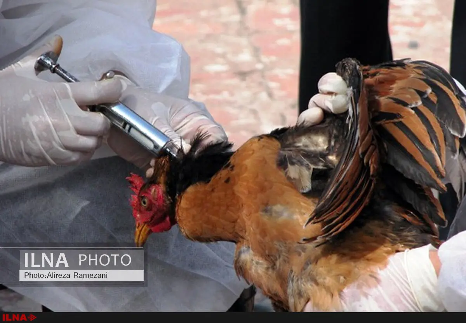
Operator: Tell me the distance from the viewpoint to the metal syringe seen at x=118, y=113. (in centimetres) Leave out the unit.
Robot: 105.1
